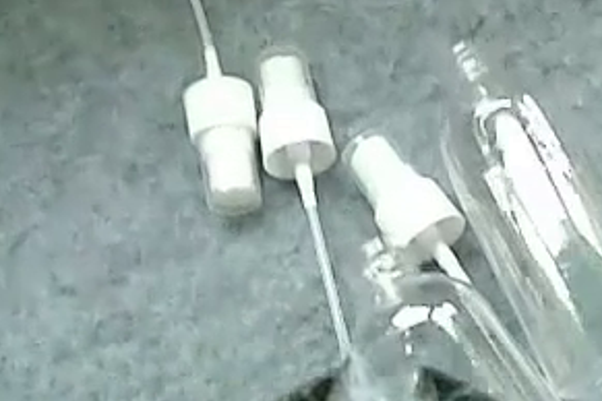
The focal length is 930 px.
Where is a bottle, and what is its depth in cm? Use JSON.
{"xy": [600, 311], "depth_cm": 27.4}
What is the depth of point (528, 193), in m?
0.292
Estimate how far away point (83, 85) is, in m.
0.333
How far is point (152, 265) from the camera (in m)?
0.301
